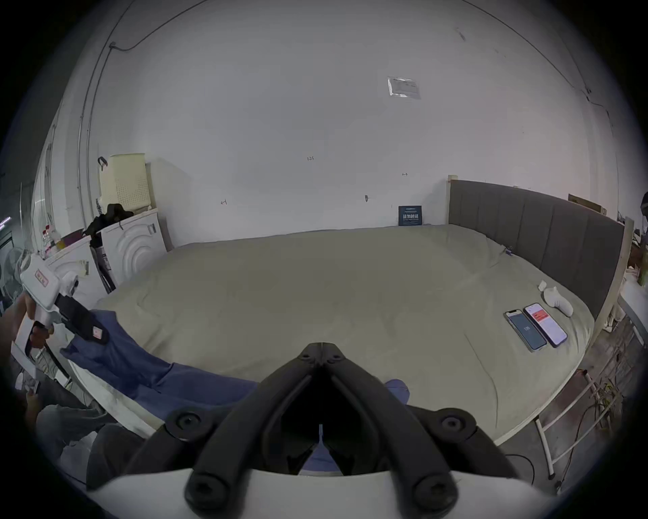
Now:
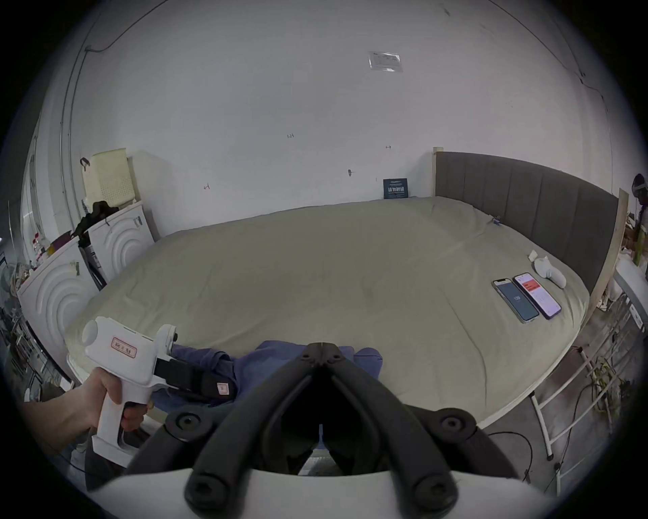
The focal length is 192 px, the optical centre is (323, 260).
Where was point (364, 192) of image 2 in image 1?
[379, 218]
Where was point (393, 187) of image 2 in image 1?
[408, 213]
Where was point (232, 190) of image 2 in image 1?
[249, 207]
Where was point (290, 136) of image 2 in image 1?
[310, 158]
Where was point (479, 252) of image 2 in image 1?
[492, 284]
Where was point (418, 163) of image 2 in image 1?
[432, 190]
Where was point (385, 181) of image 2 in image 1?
[400, 208]
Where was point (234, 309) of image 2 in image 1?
[254, 332]
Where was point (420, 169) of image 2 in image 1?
[434, 197]
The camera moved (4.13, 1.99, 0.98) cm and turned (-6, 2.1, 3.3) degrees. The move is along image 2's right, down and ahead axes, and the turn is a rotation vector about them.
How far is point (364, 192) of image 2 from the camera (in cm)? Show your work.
In image 1: (379, 218)
Lens distortion: small
Without the rotation = (379, 218) rotated by (6, -2.1, -3.3) degrees = (370, 194)
Disparity in x = 370 − 364 = 6 px, too small to triangulate
Depth by eye ≈ 122.6 cm
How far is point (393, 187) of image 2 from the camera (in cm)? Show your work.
In image 1: (408, 213)
Lens distortion: too large to triangulate
Depth by eye ≈ 121.2 cm
